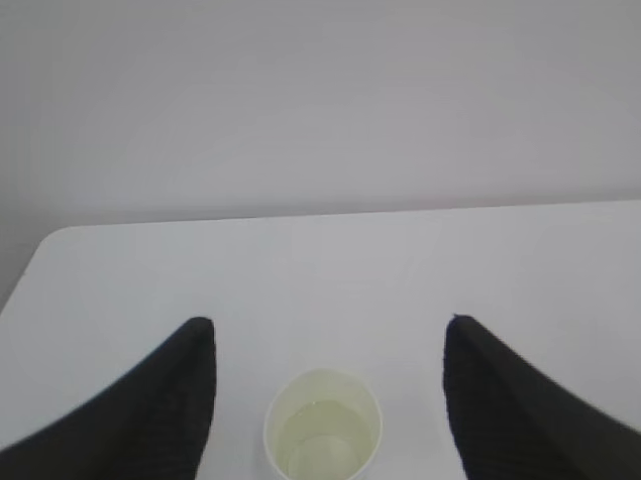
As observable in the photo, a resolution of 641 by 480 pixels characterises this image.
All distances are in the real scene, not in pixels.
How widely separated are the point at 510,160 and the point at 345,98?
20.4 cm

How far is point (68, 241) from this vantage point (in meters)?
0.550

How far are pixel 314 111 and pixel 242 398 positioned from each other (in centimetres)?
27.8

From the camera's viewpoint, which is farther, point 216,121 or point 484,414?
point 216,121

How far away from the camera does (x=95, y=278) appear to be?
50.6 cm

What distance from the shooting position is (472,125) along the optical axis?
51.6cm

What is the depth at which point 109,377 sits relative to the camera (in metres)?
0.422

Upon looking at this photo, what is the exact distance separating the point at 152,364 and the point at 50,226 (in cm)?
57.7

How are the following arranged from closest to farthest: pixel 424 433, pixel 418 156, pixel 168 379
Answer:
1. pixel 168 379
2. pixel 424 433
3. pixel 418 156

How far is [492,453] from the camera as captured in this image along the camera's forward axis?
9.3 cm

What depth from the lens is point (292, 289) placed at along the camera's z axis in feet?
1.601

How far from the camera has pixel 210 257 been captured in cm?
52.5

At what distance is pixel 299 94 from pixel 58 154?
0.263 metres

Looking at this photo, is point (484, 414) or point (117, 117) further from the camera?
point (117, 117)

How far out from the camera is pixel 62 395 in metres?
0.410

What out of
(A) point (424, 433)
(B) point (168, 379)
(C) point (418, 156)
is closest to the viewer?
(B) point (168, 379)

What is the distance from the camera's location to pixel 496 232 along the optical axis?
54.4 cm

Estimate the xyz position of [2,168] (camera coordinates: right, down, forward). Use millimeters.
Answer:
(-338, -76, 531)

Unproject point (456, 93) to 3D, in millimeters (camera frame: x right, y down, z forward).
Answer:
(135, -145, 487)

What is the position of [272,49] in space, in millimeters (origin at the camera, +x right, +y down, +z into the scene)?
(-44, -174, 448)

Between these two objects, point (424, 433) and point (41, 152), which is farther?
point (41, 152)

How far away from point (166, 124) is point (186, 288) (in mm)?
167

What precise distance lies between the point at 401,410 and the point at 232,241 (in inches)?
10.04
